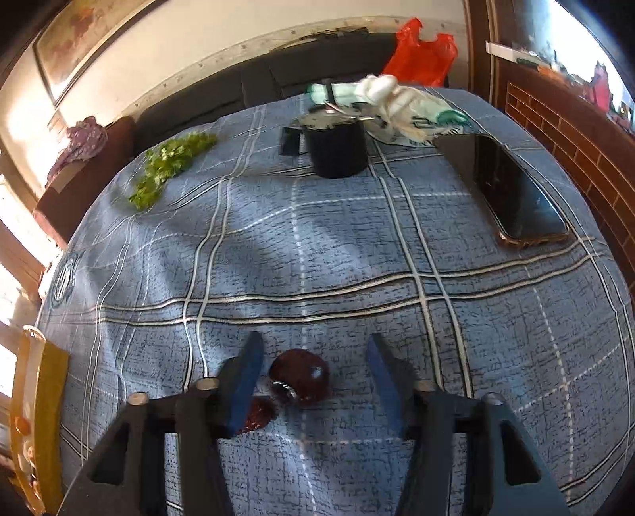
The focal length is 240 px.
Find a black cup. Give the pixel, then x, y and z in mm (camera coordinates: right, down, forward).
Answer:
[337, 148], at (20, -106, 186)

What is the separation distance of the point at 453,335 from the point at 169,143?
0.487 metres

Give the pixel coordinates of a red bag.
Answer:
[420, 56]

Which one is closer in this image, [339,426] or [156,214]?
[339,426]

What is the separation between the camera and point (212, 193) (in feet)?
0.767

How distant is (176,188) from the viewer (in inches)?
11.08

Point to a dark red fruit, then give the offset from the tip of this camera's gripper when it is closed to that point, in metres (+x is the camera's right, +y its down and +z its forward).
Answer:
(303,377), offset (-0.006, 0.010, -0.026)

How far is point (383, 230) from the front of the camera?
0.503 ft

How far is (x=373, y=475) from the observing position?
0.266 feet

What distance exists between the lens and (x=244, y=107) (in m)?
1.033

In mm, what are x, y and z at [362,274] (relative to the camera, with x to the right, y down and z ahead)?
(28, 0, 143)

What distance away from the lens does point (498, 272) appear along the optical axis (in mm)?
120

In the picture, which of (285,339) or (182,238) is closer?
(285,339)

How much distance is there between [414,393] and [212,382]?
2.71 inches

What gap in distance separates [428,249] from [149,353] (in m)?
0.209

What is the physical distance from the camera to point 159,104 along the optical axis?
1.006 m

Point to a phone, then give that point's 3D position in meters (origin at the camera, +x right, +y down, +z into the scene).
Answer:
(512,190), at (0.158, -0.067, 0.137)

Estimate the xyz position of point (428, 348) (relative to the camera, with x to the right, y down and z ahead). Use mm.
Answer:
(58, 38, 111)

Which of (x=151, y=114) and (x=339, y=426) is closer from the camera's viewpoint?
(x=339, y=426)

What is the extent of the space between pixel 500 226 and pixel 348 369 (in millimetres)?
135

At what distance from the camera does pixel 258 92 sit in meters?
0.971
